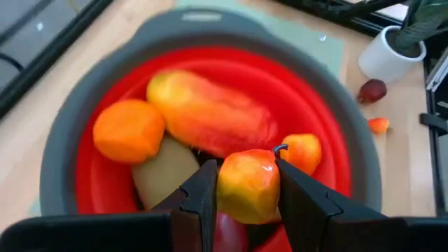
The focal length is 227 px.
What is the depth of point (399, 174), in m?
0.409
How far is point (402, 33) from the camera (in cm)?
42.7
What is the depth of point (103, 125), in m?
0.138
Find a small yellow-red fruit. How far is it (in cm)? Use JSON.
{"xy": [249, 183], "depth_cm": 8.7}
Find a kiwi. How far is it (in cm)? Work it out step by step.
Pixel: (164, 171)
Opposite edges: (138, 193), (187, 147)
Apparent size = sqrt((187 - 138)**2 + (193 - 147)**2) = 67 px
True size ~ 4.5 cm
Distance = focal length * true size / apparent size = 227 * 4.5 / 67 = 15.2 cm
